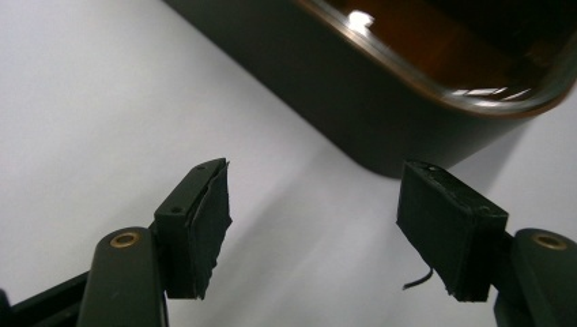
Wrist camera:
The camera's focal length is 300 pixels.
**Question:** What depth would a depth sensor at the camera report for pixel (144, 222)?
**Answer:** Depth: 0.132m.

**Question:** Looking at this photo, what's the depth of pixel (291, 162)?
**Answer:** The camera is 0.149m from pixel (291, 162).

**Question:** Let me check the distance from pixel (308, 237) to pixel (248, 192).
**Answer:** approx 0.035m

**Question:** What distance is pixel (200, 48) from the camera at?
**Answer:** It's 0.170m away.

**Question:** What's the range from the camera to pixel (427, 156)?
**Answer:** I'd estimate 0.114m.

